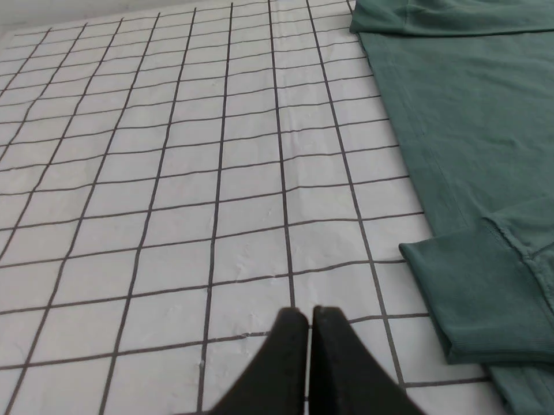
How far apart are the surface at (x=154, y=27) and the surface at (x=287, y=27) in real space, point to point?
16.6 cm.
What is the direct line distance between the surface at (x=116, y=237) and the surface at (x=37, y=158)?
14.1 cm.
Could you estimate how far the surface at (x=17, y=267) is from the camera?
33.8 cm.
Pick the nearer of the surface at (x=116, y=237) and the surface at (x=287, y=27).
The surface at (x=116, y=237).
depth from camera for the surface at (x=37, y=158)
43.8 cm.
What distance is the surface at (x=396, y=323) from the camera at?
26.6 cm.
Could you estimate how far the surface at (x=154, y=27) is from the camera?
63.3 cm.
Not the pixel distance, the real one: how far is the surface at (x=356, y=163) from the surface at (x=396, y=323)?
14.4 cm.
